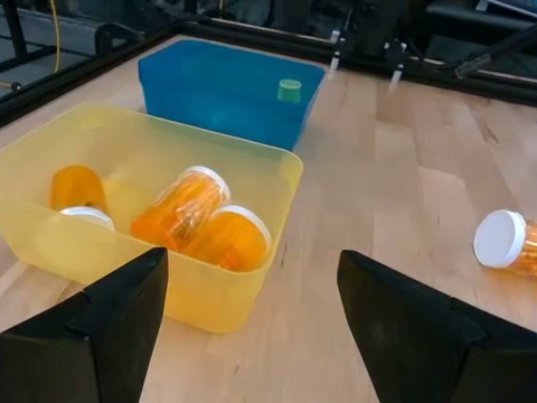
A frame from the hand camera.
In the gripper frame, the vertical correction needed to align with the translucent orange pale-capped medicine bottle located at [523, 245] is 6.6 centimetres down.
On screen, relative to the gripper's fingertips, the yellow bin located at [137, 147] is higher.
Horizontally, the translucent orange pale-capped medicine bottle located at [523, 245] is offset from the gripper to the right.
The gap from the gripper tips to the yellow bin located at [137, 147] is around 22.9 centimetres.
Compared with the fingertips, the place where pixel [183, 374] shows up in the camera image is lower.
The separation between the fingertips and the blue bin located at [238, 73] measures 40.2 centimetres.
